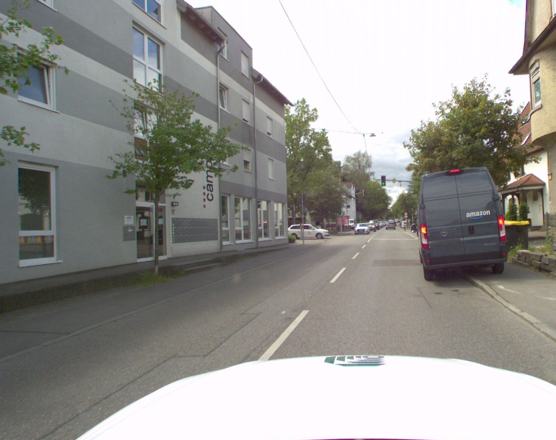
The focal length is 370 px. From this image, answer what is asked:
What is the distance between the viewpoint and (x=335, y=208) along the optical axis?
151ft

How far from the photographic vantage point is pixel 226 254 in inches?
708

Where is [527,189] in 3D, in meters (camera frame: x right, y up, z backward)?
(18.07, 2.20, -23.42)

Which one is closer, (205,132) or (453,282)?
(453,282)

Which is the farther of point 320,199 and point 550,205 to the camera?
point 320,199

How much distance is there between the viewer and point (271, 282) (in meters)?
10.4

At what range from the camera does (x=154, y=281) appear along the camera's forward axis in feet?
38.6

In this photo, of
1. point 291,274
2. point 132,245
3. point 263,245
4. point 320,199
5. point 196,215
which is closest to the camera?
point 291,274

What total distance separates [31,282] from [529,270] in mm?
12690

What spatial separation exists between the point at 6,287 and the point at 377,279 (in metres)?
8.84

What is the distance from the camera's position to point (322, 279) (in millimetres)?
10227

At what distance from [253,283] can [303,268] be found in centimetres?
329

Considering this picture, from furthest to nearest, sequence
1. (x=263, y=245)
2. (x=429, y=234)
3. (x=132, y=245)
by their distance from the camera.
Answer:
(x=263, y=245), (x=132, y=245), (x=429, y=234)

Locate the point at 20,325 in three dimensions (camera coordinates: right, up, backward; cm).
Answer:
(-438, -182, -749)

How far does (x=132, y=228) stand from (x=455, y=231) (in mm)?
10831

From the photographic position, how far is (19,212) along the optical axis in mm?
10664

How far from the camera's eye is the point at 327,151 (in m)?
53.0

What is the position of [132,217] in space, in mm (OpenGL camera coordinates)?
(-4873, 101, -14049)

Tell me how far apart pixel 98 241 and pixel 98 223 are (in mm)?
541

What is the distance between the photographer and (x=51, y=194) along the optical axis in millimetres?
11633

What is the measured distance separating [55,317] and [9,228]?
3.81 m

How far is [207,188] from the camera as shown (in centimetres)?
1853
